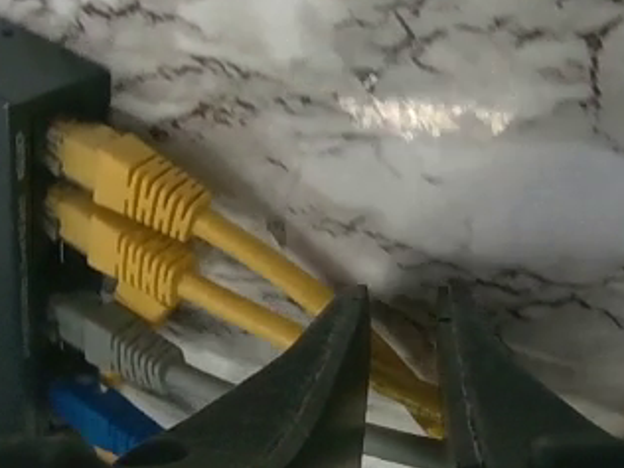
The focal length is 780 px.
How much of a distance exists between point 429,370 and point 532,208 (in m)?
0.04

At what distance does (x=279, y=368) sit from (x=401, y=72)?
0.187 feet

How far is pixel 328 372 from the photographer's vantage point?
106mm

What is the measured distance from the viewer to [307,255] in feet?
0.54

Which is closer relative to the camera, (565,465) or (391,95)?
(565,465)

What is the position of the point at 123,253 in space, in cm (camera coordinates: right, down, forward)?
(-3.8, 0.4, 16.6)

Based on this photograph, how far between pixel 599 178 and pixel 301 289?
62 millimetres

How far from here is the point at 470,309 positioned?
0.421ft

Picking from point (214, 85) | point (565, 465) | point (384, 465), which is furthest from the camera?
point (384, 465)

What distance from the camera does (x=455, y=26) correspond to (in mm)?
124

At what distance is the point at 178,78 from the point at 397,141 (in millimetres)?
50

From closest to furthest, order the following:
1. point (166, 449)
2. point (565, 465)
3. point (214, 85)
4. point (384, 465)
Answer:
point (565, 465)
point (166, 449)
point (214, 85)
point (384, 465)

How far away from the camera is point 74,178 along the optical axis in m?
0.17

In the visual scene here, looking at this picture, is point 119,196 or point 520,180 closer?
point 520,180

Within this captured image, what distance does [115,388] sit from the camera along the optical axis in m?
0.20

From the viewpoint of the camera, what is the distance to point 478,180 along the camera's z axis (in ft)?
0.44

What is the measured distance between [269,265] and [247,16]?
0.05 meters

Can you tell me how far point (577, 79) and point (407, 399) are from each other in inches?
2.84

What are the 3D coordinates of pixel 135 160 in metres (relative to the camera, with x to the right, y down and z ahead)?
(-0.034, -0.015, 0.159)

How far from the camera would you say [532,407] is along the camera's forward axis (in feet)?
0.28

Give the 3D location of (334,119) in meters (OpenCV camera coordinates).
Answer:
(0.004, -0.021, 0.145)

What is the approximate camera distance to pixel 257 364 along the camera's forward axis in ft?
0.61

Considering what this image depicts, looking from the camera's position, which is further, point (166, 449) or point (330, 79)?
point (330, 79)
